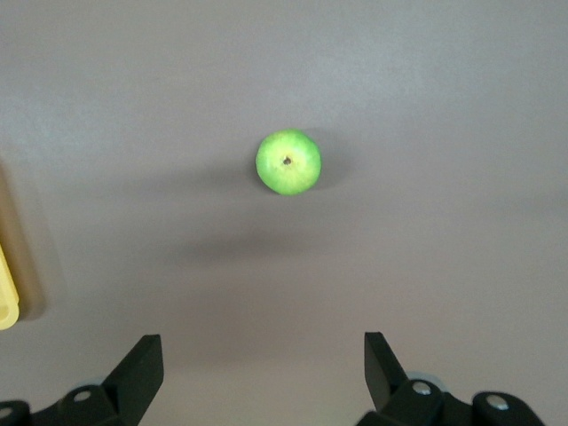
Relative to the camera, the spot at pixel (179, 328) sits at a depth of 0.526 m.
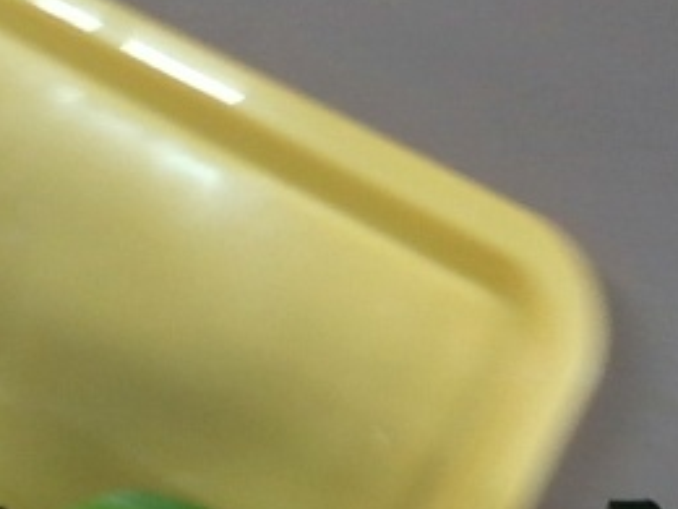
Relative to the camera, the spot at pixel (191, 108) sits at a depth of 0.326 m.
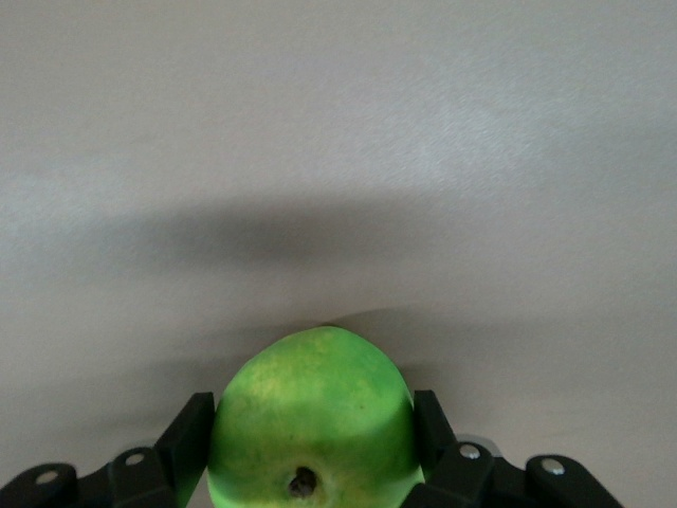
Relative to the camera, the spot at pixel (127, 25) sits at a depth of 0.166 m.
